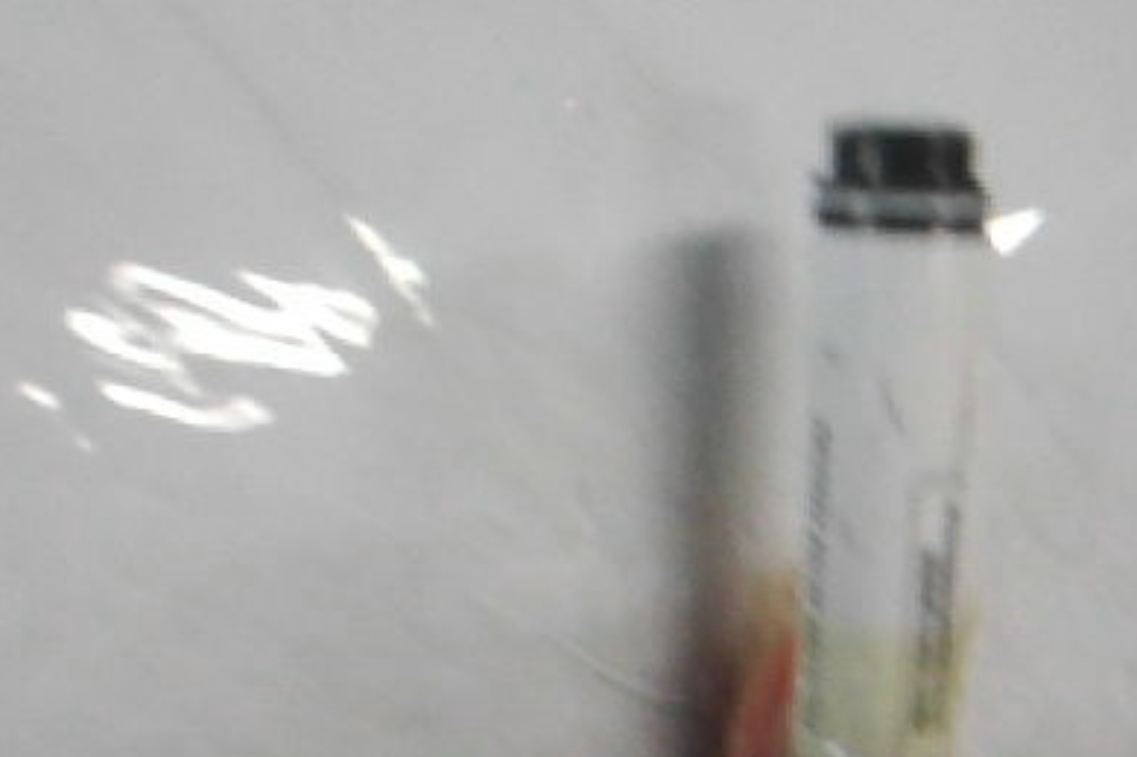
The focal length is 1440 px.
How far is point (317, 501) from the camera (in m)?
0.129
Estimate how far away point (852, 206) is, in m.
0.125
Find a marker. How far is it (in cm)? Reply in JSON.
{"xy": [898, 273], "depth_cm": 12.4}
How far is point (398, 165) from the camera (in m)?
0.125
